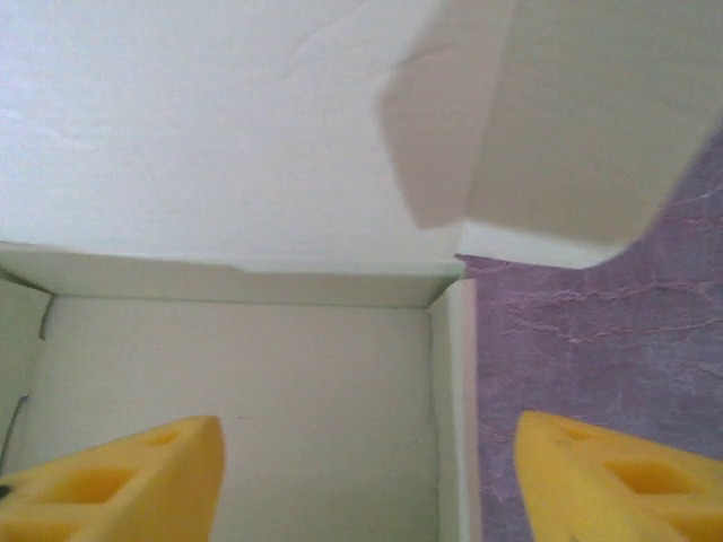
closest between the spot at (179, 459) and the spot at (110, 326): the spot at (179, 459)
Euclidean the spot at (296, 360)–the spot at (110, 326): 6.7cm
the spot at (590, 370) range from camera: 16.5cm
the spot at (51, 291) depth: 15.1cm
